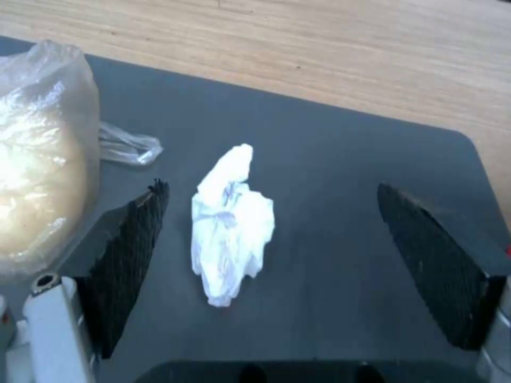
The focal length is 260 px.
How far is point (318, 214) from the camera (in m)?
0.184
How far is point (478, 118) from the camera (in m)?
0.262
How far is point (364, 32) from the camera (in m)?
0.294
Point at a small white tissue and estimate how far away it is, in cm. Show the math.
Location: (233, 221)
Edges: (193, 224), (274, 225)
Apparent span = sqrt((274 - 193)^2 + (225 - 224)^2) = 81 px
Actual span ≈ 4.7 cm
Distance from the camera = focal length * actual span / apparent span = 260 * 4.7 / 81 = 15.1 cm
